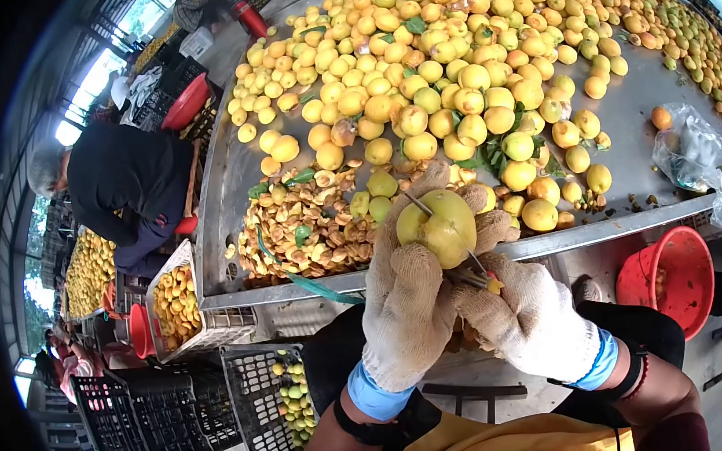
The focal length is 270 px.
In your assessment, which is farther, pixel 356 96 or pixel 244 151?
pixel 244 151

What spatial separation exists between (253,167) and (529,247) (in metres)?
0.605

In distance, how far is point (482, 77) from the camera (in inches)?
14.12

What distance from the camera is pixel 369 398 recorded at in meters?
0.200

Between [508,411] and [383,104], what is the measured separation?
88.6 cm

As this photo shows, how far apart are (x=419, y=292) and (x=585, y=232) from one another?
0.951 feet

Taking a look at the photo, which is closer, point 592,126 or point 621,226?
point 621,226

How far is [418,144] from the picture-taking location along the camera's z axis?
0.411 m

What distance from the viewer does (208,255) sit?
1.935 feet

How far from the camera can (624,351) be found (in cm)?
12.8

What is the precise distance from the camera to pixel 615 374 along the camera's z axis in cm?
12.2

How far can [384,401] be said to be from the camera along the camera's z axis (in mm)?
197

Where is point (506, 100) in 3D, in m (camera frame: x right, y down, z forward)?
(0.215, -0.201, 0.343)

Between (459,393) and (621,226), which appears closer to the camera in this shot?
(621,226)

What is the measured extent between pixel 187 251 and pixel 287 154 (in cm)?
74.7

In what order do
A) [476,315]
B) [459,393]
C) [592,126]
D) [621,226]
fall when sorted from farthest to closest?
[459,393]
[592,126]
[621,226]
[476,315]

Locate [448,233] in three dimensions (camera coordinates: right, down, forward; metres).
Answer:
(0.049, 0.004, 0.146)

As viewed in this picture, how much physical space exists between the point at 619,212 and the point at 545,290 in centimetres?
32.5

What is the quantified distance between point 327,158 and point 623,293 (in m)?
0.852

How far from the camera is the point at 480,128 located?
339 millimetres

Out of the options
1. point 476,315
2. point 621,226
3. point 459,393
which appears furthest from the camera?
point 459,393

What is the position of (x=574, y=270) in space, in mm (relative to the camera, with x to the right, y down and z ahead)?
(647, 130, 633)

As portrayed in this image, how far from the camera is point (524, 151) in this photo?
31.7cm
